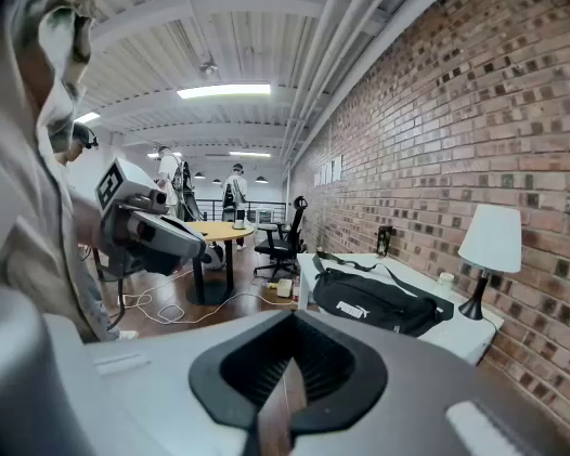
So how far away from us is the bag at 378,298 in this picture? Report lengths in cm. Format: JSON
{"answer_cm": 39.8}

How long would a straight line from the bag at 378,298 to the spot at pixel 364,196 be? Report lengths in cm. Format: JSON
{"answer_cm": 107.0}

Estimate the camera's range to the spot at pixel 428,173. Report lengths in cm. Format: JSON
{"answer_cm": 63.8}

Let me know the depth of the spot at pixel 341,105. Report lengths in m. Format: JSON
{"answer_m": 1.710}

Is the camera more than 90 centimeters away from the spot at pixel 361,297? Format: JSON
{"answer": false}

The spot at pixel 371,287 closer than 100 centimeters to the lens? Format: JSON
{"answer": true}

